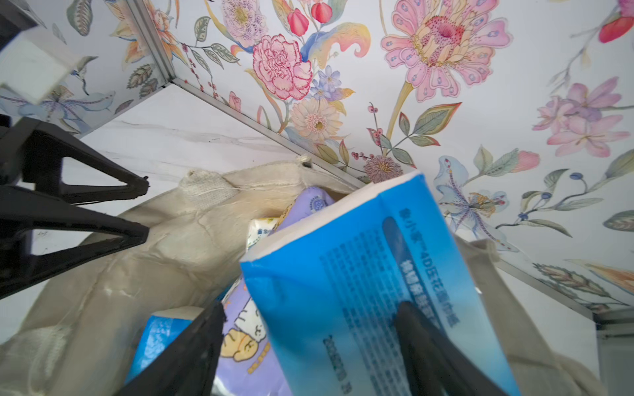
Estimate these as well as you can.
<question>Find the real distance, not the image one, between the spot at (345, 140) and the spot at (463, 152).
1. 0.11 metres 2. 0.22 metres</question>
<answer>2. 0.22 metres</answer>
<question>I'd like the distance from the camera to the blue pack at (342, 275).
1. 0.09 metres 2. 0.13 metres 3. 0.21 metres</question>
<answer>1. 0.09 metres</answer>
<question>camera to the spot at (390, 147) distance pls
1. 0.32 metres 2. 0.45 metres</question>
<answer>2. 0.45 metres</answer>
